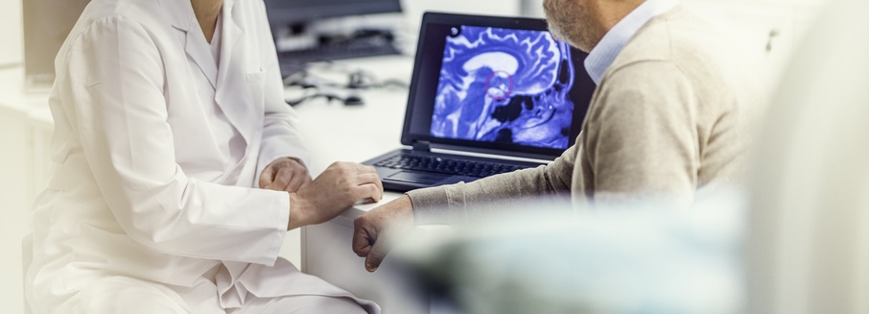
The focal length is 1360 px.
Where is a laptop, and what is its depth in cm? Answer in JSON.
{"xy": [486, 101], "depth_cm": 280.7}
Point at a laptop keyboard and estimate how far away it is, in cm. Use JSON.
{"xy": [447, 166], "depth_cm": 281.2}
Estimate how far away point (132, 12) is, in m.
2.443
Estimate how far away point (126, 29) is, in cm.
241.7
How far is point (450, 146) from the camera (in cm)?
288.8
